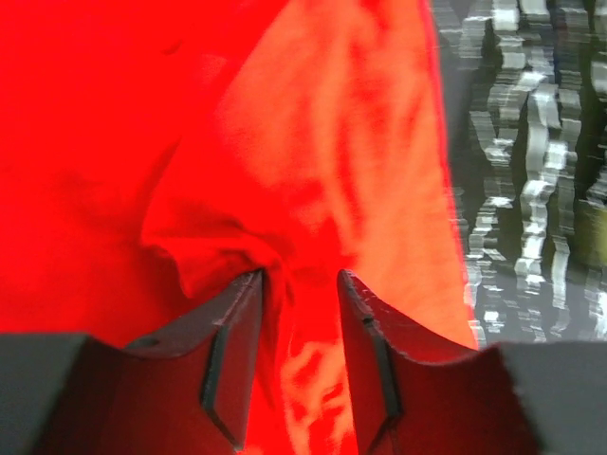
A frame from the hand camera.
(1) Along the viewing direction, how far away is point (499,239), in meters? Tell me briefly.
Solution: Point (499,239) appears at a camera distance of 0.250 m.
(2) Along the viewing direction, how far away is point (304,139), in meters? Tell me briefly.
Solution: Point (304,139) appears at a camera distance of 0.137 m.
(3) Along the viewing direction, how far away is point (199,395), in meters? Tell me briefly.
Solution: Point (199,395) appears at a camera distance of 0.062 m.
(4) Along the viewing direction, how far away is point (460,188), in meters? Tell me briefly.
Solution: Point (460,188) appears at a camera distance of 0.222 m.
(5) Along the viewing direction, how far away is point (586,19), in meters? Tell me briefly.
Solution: Point (586,19) appears at a camera distance of 0.273 m.
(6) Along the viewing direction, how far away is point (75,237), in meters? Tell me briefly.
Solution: Point (75,237) appears at a camera distance of 0.117 m.
